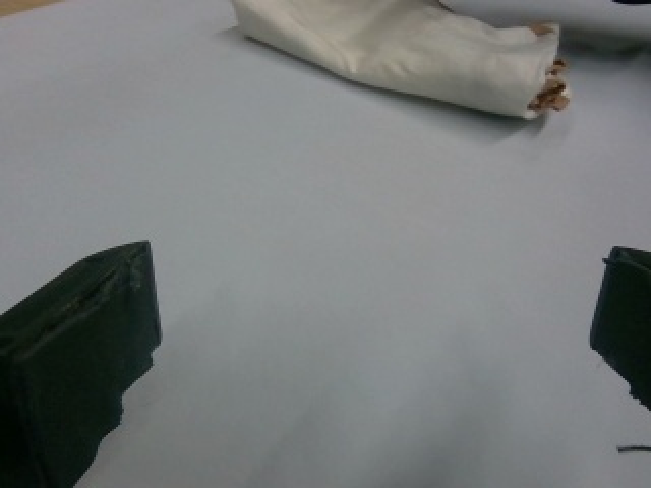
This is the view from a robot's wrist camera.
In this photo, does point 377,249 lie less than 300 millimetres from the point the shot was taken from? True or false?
true
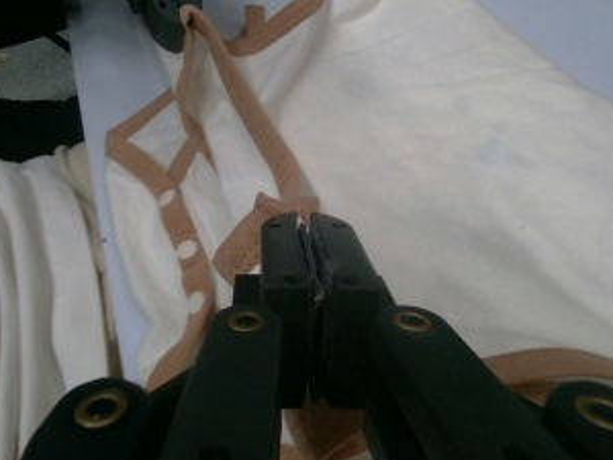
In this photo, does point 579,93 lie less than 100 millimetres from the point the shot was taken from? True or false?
false
